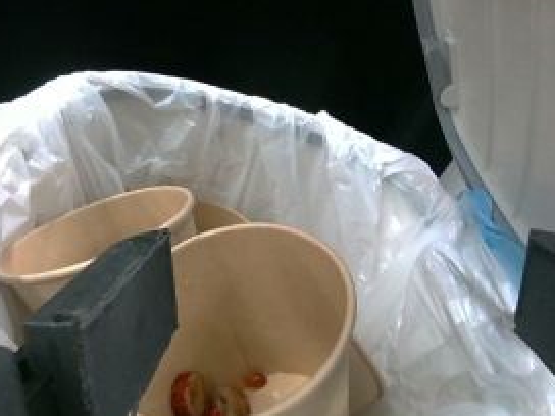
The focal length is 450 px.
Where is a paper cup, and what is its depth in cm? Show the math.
Pixel: (56, 249)
Opposite edges: (6, 283), (191, 196)
Apparent size = √((191 - 6)² + (283 - 196)²) = 204 px
Actual size ≈ 7.0 cm
Depth = focal length × actual size / apparent size = 450 × 7.0 / 204 = 15.4 cm
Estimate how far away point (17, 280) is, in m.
0.143
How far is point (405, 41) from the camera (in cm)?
121.2
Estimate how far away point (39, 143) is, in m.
0.162
